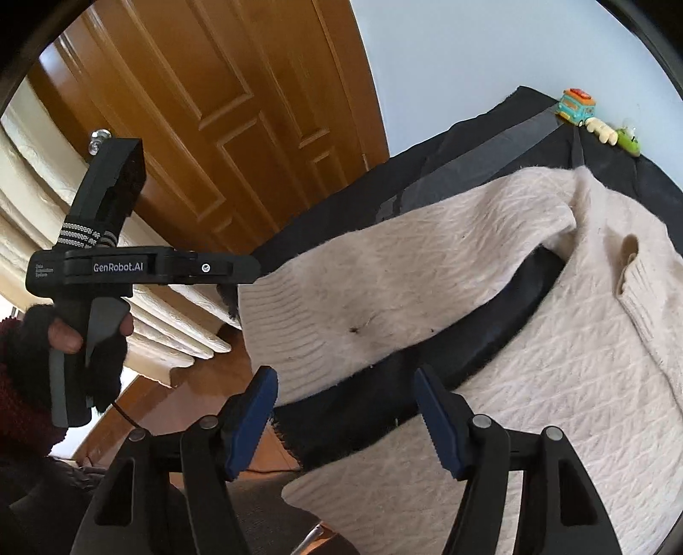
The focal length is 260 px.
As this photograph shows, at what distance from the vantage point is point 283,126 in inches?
26.16

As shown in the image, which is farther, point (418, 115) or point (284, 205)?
point (284, 205)

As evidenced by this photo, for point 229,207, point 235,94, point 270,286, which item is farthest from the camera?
point 229,207

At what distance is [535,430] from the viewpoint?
0.111m

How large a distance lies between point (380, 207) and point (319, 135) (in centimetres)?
70.0

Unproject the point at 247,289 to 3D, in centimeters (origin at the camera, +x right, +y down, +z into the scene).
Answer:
(-8.5, -0.5, 22.6)

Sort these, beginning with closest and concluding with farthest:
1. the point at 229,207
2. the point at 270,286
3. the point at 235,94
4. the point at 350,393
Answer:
the point at 350,393 → the point at 270,286 → the point at 235,94 → the point at 229,207

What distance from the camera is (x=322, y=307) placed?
0.636ft

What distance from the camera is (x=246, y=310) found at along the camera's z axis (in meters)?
0.213

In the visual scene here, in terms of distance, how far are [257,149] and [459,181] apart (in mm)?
656

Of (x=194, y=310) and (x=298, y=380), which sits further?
(x=194, y=310)

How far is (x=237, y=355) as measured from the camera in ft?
3.437

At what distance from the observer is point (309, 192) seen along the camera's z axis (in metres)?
0.907

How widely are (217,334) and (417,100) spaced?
1.164 m

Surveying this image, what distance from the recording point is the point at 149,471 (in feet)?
0.155

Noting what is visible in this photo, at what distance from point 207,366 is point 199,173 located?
2.744ft

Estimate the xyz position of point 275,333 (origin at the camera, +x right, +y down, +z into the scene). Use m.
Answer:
(-0.051, 0.029, 0.192)

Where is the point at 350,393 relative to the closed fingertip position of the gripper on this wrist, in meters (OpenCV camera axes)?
(0.003, 0.028, 0.036)

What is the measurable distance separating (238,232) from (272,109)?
41.6 centimetres

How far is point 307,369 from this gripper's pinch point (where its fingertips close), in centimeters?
4.8

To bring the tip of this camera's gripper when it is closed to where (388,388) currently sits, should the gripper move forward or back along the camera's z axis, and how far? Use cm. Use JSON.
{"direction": "forward", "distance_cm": 3.2}

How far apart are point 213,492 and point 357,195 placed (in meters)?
0.267

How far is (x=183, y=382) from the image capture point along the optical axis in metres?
1.057

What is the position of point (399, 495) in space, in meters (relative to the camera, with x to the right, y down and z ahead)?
(0.032, 0.116, 0.119)

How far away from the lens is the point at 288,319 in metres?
0.196

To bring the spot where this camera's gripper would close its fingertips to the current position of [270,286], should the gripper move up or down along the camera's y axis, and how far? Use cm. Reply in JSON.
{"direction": "up", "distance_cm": 4.4}

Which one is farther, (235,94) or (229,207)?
(229,207)
